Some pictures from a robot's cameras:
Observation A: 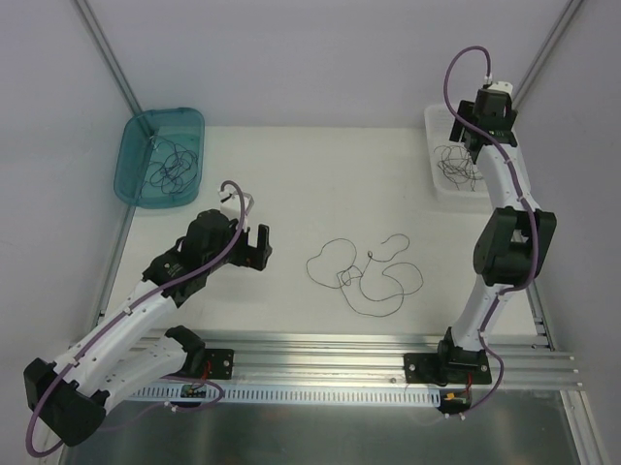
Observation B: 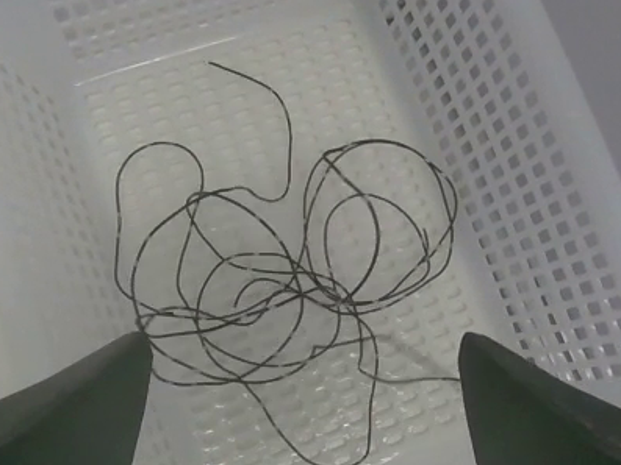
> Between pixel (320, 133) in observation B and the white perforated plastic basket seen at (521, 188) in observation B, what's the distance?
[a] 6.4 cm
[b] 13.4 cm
b
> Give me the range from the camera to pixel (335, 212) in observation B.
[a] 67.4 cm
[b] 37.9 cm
b
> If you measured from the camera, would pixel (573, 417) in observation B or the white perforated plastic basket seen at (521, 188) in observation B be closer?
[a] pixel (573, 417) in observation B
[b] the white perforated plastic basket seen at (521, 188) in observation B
a
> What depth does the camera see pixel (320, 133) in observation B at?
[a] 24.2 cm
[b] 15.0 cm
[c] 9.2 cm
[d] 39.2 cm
d
